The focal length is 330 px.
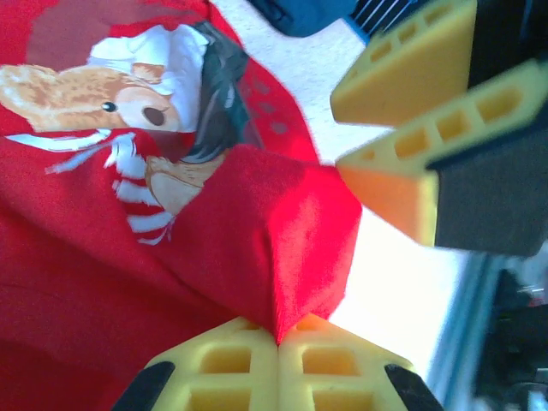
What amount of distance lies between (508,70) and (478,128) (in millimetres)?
69

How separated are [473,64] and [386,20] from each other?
536 millimetres

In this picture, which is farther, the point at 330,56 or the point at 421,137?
the point at 330,56

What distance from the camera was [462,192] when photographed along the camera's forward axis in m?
0.09

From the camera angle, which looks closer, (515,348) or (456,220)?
(456,220)

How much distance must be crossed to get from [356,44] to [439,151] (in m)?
0.54

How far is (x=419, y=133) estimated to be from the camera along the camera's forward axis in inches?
3.89

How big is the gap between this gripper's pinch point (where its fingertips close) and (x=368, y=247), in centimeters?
27.0

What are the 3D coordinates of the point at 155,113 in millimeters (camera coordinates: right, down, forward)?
(-95, -73, 265)

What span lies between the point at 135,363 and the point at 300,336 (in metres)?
0.12

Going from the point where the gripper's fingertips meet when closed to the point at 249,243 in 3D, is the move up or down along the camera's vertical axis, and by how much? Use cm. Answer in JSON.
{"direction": "up", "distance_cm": 2.5}

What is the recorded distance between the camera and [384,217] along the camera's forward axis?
11.3 cm

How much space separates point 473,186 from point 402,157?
0.078ft

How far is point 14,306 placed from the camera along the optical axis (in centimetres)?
15.6

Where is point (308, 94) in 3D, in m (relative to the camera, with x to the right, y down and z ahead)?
(0.044, -0.140, 0.421)

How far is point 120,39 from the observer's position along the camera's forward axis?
28.4 centimetres

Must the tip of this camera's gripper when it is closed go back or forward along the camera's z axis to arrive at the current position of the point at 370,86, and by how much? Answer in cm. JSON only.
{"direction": "forward", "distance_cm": 4.7}

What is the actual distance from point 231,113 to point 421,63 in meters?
0.15

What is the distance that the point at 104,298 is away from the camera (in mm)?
165

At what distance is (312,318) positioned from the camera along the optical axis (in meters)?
0.08

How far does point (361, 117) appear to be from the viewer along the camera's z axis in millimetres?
151

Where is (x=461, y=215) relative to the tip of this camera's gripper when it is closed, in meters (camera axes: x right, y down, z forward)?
(0.053, -0.031, 0.002)

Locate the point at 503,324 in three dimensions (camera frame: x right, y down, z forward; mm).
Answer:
(263, 136, 378)

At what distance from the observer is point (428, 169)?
0.287 feet

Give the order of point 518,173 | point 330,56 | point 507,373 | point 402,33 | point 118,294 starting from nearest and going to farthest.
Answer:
point 518,173
point 402,33
point 118,294
point 507,373
point 330,56

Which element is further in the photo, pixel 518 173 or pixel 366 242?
pixel 366 242

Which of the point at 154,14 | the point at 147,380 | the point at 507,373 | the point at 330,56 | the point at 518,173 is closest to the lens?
the point at 147,380
